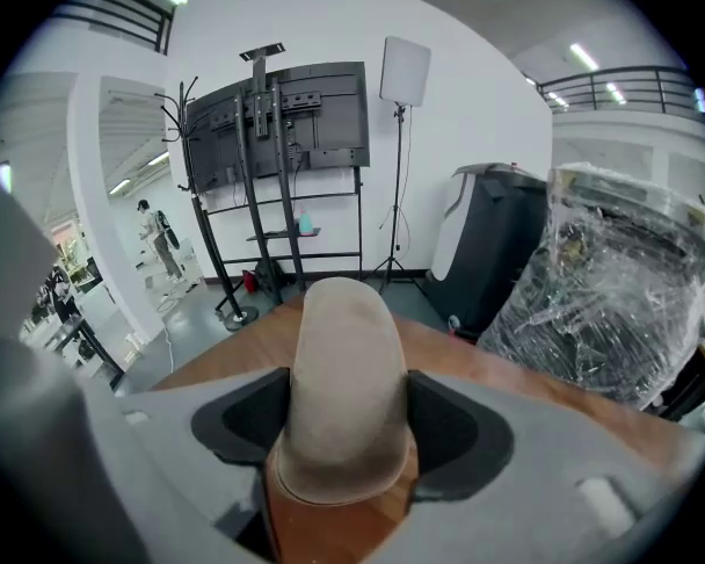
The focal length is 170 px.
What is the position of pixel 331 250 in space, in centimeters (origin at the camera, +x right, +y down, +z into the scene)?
(-17.9, -26.7, 144.1)

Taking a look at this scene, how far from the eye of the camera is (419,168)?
1142mm

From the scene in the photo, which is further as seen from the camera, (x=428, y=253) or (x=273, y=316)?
(x=428, y=253)

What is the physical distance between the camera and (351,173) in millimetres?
1047

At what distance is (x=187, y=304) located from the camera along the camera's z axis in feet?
4.71

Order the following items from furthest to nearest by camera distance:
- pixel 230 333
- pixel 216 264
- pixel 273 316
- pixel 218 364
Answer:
1. pixel 230 333
2. pixel 216 264
3. pixel 273 316
4. pixel 218 364

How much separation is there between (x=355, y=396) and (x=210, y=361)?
191 millimetres

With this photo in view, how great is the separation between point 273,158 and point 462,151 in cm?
136.0

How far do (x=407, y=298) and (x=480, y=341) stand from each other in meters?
0.80

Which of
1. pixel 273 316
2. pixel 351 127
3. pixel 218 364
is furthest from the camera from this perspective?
pixel 351 127

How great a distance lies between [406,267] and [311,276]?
0.92m

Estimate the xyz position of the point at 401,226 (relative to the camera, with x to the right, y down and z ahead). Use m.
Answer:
(0.405, -0.452, 1.377)

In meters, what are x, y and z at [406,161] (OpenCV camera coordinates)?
(0.400, -0.884, 1.118)

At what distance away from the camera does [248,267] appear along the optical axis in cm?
160.2

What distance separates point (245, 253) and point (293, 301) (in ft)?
4.97

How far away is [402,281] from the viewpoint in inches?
63.00

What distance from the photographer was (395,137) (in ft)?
3.38

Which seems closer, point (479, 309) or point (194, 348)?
point (479, 309)

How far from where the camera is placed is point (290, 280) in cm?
169.0

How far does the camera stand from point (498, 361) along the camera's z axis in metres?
0.16

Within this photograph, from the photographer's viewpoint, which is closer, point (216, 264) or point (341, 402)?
point (341, 402)

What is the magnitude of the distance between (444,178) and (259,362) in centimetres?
158.1

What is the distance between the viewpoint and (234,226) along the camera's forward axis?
1.31 m
